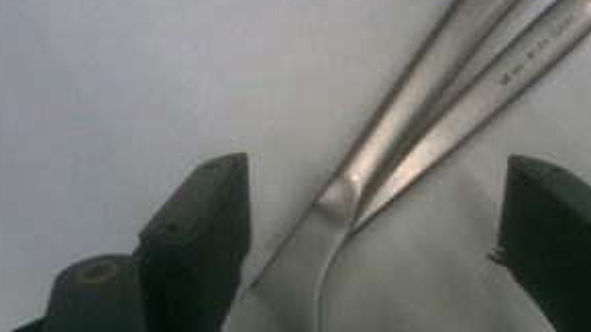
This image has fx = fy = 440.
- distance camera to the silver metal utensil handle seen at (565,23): 123 mm
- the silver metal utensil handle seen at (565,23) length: 87 mm
